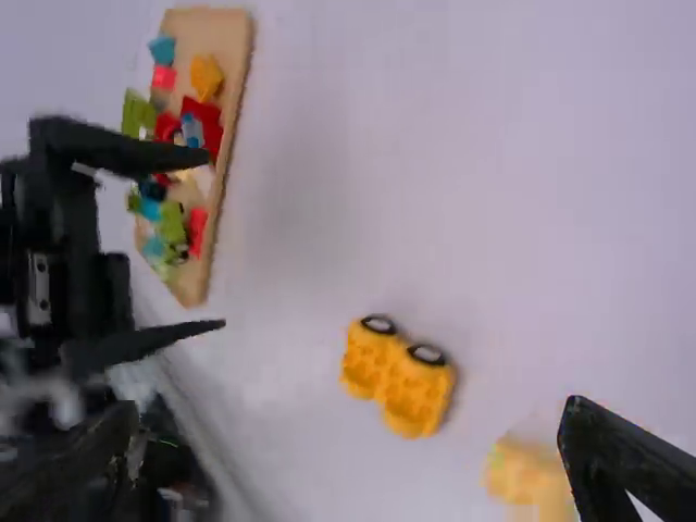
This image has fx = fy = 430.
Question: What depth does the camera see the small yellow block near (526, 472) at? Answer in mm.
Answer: About 238 millimeters.

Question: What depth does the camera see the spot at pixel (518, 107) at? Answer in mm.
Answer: About 254 millimeters.

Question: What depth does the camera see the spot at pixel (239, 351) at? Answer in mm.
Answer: About 516 millimeters.

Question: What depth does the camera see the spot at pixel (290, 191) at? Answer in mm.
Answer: About 425 millimeters.

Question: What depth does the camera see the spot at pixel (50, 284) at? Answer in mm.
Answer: About 226 millimeters.

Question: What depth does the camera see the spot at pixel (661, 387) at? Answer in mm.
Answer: About 208 millimeters.

